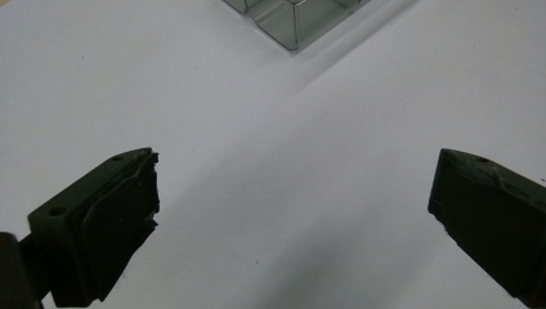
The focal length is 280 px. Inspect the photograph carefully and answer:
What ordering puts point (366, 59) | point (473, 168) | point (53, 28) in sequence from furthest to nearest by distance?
point (53, 28) > point (366, 59) > point (473, 168)

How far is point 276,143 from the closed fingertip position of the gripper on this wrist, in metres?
0.067

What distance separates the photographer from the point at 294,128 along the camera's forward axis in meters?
0.181

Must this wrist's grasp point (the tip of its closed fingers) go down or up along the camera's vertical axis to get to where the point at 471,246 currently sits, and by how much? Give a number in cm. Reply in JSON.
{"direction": "down", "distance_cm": 2.4}

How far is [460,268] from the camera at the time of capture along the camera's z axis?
5.31 inches

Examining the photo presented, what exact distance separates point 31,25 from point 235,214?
284 mm

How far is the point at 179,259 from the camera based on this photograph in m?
0.154

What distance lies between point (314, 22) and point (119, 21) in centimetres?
18.1

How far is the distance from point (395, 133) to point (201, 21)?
0.598 ft

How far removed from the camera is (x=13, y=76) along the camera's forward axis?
0.239 metres

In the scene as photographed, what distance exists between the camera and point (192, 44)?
8.93 inches

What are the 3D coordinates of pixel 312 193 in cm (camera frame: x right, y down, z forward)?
(2.2, 2.2, 16.1)

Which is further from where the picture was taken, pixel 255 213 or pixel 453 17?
pixel 453 17

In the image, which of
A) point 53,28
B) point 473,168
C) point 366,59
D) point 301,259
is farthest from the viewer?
point 53,28

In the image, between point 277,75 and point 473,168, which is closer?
point 473,168

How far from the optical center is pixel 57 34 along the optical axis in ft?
0.842

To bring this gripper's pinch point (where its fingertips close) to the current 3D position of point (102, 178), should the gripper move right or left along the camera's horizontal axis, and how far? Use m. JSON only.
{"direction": "left", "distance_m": 0.053}

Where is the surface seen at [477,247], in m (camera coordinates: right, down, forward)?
(0.057, 0.026, 0.077)

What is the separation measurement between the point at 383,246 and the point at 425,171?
0.050 metres

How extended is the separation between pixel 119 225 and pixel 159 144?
0.418ft

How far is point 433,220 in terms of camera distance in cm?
14.6

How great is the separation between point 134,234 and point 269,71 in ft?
0.512

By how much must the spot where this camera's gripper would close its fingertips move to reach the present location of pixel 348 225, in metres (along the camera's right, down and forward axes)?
(0.031, 0.036, 0.039)

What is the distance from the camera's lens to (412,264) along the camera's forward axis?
138 millimetres

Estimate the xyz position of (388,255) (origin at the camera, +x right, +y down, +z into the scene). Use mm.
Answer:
(58, 51, 141)

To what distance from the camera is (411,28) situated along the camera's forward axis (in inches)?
7.98
